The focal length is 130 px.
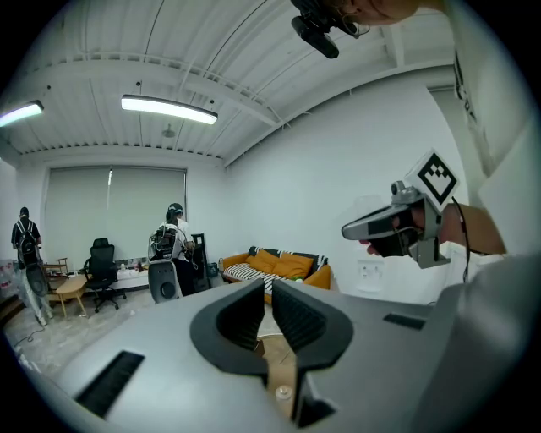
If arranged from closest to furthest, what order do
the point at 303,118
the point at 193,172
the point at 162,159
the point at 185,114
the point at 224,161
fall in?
the point at 185,114, the point at 303,118, the point at 162,159, the point at 193,172, the point at 224,161

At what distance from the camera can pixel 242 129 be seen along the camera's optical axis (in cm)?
220.3

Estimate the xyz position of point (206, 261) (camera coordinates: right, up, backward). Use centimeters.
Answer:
(-112.3, -79.3, -205.2)

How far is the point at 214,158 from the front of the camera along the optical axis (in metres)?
3.114

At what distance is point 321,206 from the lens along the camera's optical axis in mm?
1662

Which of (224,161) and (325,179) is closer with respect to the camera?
(325,179)

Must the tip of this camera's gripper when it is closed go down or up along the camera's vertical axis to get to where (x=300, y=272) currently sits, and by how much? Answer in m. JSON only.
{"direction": "down", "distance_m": 0.684}

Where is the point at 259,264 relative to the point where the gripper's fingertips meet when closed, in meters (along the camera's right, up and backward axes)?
(-0.187, -0.754, -1.983)

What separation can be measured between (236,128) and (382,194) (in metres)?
2.592

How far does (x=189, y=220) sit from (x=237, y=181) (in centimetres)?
150.7

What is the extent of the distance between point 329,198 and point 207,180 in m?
2.927

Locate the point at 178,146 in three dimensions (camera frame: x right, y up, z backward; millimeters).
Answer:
(-2060, 1579, -2302)

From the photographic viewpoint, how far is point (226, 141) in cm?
252.7

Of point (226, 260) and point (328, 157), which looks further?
point (226, 260)

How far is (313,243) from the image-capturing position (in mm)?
1773

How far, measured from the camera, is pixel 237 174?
10.059 ft

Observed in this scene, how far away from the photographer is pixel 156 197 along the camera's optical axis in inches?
91.95

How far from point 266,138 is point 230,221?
228.7cm

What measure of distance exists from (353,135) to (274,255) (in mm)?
2132

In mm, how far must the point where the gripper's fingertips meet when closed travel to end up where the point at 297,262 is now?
1761

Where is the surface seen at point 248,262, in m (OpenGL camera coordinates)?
(-0.421, -0.896, -2.401)

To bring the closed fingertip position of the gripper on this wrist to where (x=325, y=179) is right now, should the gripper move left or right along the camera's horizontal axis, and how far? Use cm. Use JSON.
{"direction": "right", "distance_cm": 72.9}

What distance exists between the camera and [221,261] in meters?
2.456

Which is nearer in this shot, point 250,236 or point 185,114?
point 185,114

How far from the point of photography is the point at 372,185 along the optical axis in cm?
119.8

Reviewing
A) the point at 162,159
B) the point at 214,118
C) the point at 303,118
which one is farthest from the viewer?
the point at 162,159

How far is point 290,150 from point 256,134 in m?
0.839
